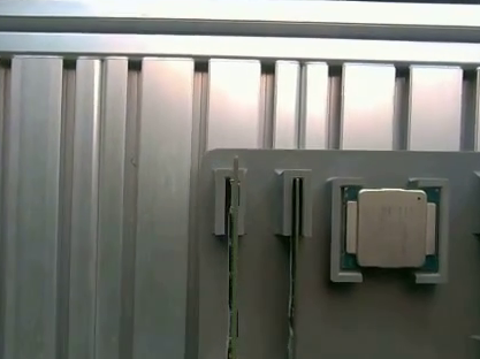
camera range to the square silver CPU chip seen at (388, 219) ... 24.7 cm
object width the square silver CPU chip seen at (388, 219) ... 4.4 cm
